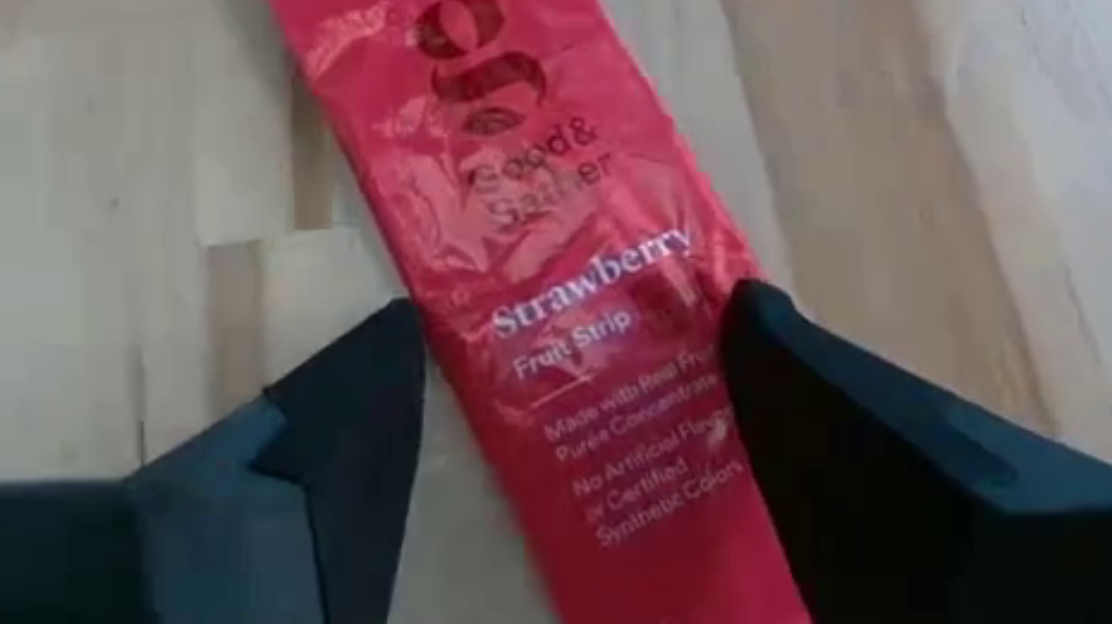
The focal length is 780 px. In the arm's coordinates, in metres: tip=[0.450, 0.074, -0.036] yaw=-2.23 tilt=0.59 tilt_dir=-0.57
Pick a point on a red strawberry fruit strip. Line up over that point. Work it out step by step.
Red strawberry fruit strip: pixel (524, 225)
Spot straight below the gripper: (597, 335)
Offset right in the picture ≈ -0.010 m
Offset up in the picture ≈ 0.016 m
Picture right, in the arm's axes = (cos(yaw), sin(yaw)) = (cos(-2.23), sin(-2.23)) = (-0.612, -0.790)
Picture up, in the arm's axes = (-sin(yaw), cos(yaw)) = (0.790, -0.612)
Move = offset right · picture right + offset up · picture up = -0.010 · (-0.612, -0.790) + 0.016 · (0.790, -0.612) = (0.019, -0.002) m
Goal = tip + move = (0.450, 0.074) + (0.019, -0.002) = (0.469, 0.072) m
Length of the move = √(0.019² + (-0.002)²) = 0.019 m
Lined up before moving (within 0.02 m)? 0.019 < 0.02, so yes
